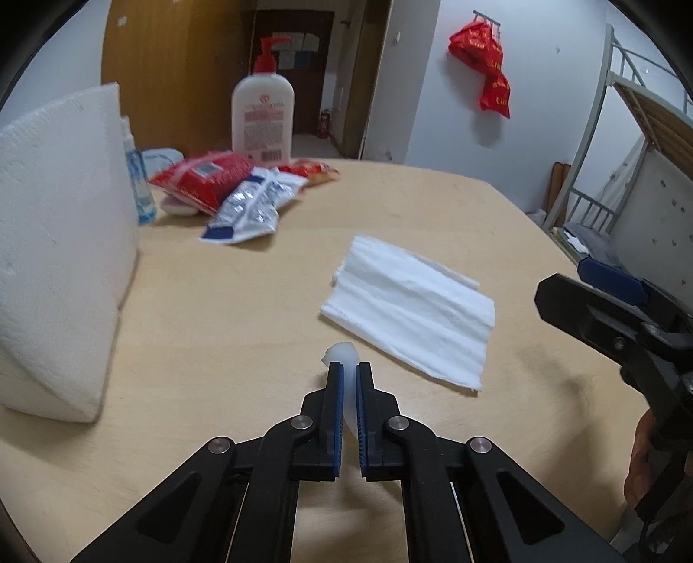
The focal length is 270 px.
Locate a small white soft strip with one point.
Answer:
(341, 352)

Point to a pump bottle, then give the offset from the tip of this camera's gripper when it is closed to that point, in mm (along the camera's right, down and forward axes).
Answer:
(263, 118), offset (-105, -265, 134)

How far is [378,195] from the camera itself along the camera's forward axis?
12.69 inches

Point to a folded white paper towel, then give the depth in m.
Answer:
(411, 303), 0.179 m

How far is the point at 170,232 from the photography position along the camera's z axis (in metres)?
0.22

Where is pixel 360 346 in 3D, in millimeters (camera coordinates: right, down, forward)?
(8, 28, 165)

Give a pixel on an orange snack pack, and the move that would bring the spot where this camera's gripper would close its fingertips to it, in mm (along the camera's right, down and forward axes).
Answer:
(311,169), offset (-44, -196, 165)

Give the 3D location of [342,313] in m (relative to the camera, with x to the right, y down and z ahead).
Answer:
(-0.004, 0.008, 0.169)

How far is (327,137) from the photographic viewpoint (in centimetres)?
324.3

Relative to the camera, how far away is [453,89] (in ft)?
3.49

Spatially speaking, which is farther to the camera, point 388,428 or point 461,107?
point 461,107

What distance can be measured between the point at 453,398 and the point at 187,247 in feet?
0.80

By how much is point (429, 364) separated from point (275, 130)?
1.058ft

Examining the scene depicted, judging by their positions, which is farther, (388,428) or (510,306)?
(510,306)

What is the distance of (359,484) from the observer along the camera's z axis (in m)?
0.11

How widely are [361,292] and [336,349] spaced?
5.5cm

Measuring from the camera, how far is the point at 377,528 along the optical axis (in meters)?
0.09

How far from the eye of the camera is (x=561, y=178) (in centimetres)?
152.4

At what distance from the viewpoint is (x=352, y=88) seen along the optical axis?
83.57 inches

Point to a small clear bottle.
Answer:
[140,191]

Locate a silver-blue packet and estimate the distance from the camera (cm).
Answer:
[251,203], 23.2 cm

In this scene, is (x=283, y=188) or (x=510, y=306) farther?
(x=283, y=188)

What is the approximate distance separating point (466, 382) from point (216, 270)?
0.20m
